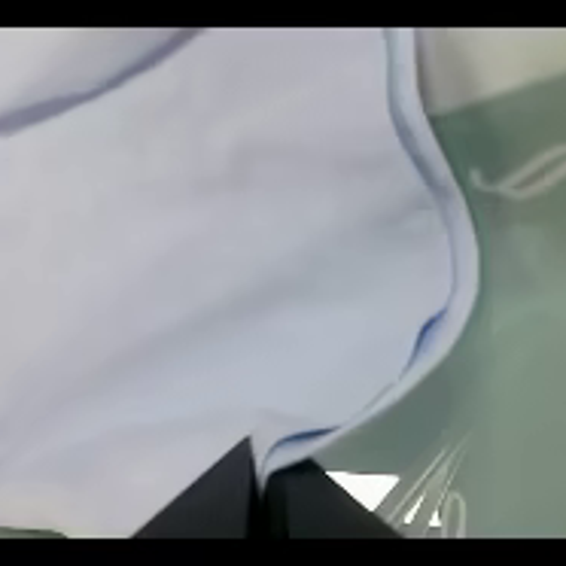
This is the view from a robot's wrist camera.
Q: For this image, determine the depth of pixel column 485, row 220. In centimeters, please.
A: 18.7 centimeters
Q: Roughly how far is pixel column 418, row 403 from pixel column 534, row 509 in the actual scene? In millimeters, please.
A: 46 millimeters
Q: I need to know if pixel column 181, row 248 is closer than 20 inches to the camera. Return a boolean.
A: true
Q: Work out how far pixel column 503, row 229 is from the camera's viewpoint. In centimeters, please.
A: 18.6 centimeters
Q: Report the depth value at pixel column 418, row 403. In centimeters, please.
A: 22.1 centimeters
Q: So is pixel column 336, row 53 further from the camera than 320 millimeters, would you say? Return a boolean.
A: false
